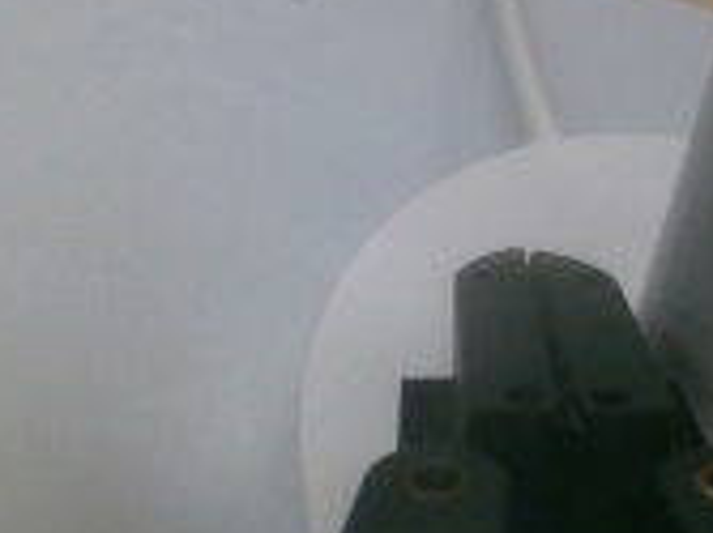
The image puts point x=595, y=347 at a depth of 8.1 centimeters.
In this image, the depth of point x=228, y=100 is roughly 19.8 centimeters.
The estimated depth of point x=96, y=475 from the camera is 14.1 centimeters.
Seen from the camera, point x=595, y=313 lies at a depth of 8.7 centimeters.
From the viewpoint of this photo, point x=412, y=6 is 22.0 centimeters away.
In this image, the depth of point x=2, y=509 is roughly 13.8 centimeters.
